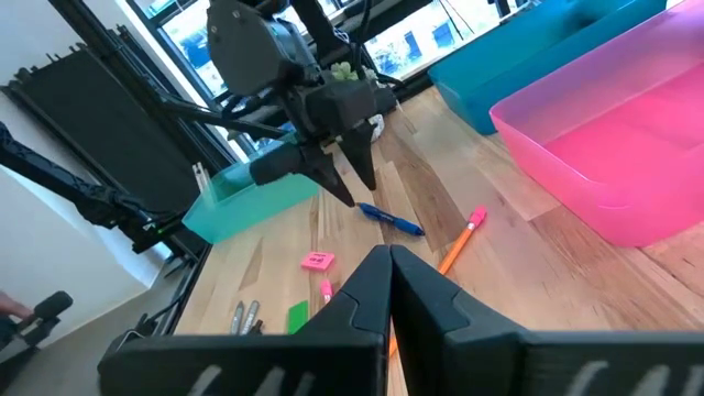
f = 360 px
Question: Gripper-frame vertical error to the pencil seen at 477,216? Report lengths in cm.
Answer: Down 8.0 centimeters.

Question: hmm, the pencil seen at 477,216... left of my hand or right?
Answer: Right.

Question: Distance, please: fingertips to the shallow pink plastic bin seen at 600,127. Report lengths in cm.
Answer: ~35.2 centimeters.

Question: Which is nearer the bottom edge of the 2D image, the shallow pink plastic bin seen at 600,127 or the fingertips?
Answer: The fingertips.

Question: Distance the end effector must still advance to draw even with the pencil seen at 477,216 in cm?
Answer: ~22.2 centimeters.

